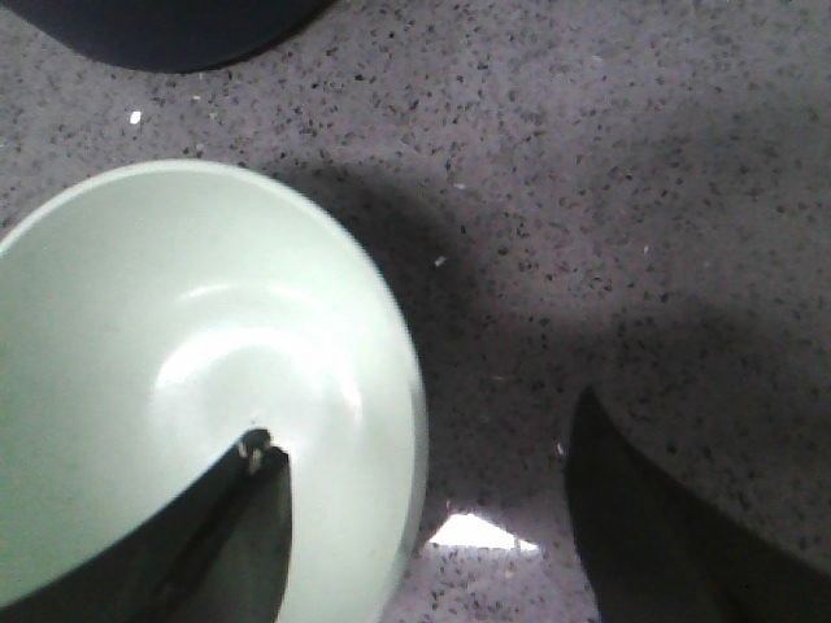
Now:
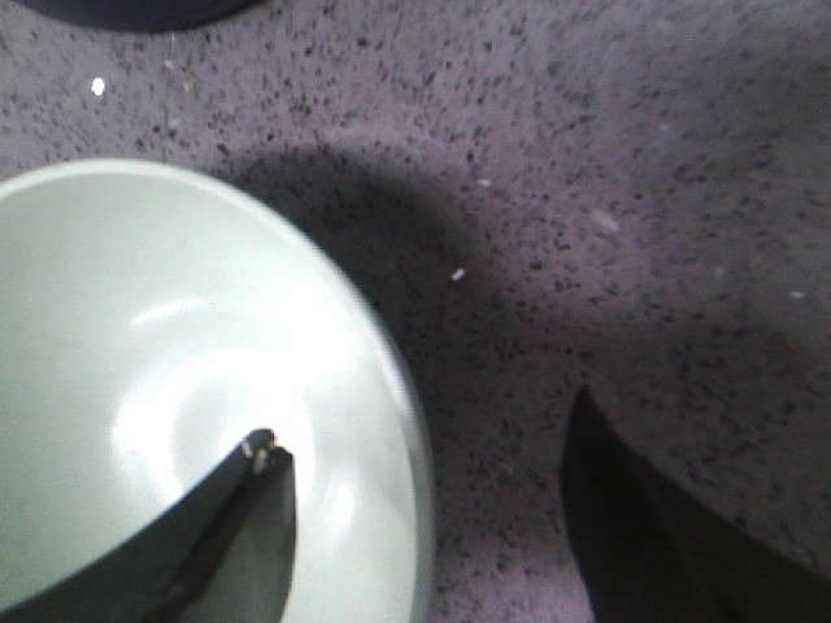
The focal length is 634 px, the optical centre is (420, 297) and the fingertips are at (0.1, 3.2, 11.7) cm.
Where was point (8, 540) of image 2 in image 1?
[57, 499]
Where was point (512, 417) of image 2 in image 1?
[487, 375]
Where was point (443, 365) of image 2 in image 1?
[429, 335]
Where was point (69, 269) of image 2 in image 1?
[122, 257]
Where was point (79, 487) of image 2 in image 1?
[118, 452]
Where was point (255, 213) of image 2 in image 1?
[294, 201]
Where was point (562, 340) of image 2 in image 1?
[526, 311]
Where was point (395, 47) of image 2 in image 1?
[385, 80]
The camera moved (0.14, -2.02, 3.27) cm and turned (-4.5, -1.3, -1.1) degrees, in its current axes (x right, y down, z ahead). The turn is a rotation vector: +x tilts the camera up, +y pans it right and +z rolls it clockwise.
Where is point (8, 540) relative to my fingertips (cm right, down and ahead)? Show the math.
In image 1: (57, 499)
Lens distortion: small
Without the rotation = (57, 499) rotated by (4.5, 1.3, 1.1) degrees = (80, 437)
Parallax in y = 437 − 540 = -103 px
Pixels from centre = 437 − 297 = 140 px
Depth = (focal length × move down − pixels from centre × move ahead) / parallax = (634 × (-2.02) − 140 × 3.27) / (-103) = (-1280.68 − 457.8) / (-103) = -1738.48 / (-103) = 16.9 cm
Right of the camera = (x − centre x) × depth / focal length = (8 − 420) × 16.9 / 634 = -11.0 cm
Down from the camera = (y − centre y) × depth / focal length = (540 − 297) × 16.9 / 634 = 6.5 cm
Offset = (right, down, depth) − fingertips = (-11.0, 6.5, 16.9) − (0.1, 3.2, 11.7) = (-11.1, 3.3, 5.2) cm
Between the fingers? no
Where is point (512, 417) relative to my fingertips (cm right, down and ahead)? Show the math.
In image 1: (487, 375)
Lens distortion: small
Without the rotation = (487, 375) rotated by (4.5, 1.3, 1.1) degrees = (500, 326)
Parallax in y = 326 − 417 = -91 px
Pixels from centre = 326 − 297 = 29 px
Depth = (focal length × move down − pixels from centre × move ahead) / parallax = (634 × (-2.02) − 29 × 3.27) / (-91) = (-1280.68 − 94.83) / (-91) = -1375.51 / (-91) = 15.1 cm
Right of the camera = (x − centre x) × depth / focal length = (512 − 420) × 15.1 / 634 = 2.2 cm
Down from the camera = (y − centre y) × depth / focal length = (417 − 297) × 15.1 / 634 = 2.9 cm
Offset = (right, down, depth) − fingertips = (2.2, 2.9, 15.1) − (0.1, 3.2, 11.7) = (2.1, -0.3, 3.4) cm
Between the fingers? no
